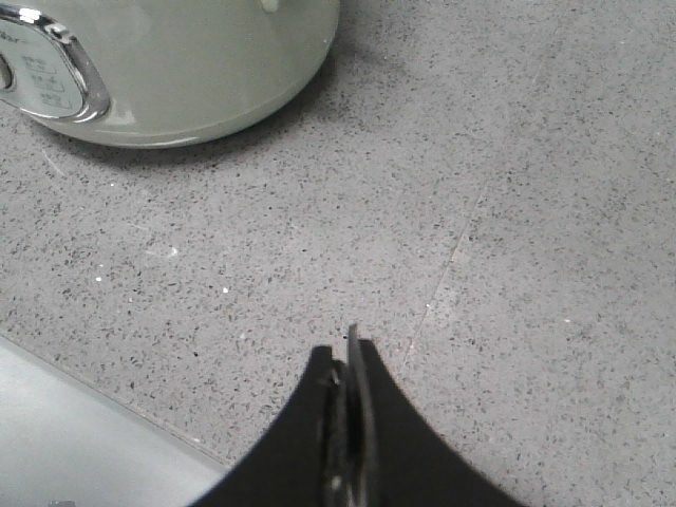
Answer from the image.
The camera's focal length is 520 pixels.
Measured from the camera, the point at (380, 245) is 32 cm away.
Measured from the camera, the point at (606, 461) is 26 cm away.
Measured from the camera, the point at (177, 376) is 28 cm away.
